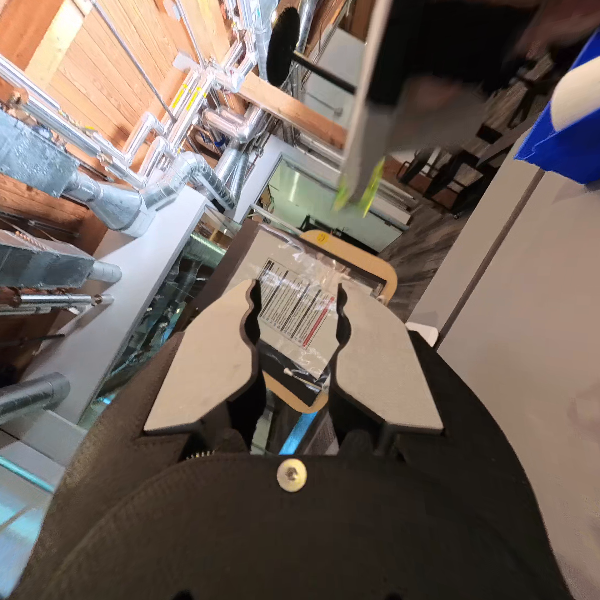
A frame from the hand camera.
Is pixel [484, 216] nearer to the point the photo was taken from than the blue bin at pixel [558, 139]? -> no
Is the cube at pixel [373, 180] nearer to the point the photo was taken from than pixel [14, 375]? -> yes
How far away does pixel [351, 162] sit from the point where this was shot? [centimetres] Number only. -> 13.8
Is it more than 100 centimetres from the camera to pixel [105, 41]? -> yes
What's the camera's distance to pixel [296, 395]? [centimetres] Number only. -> 49.7
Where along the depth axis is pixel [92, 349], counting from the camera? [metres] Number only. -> 2.788
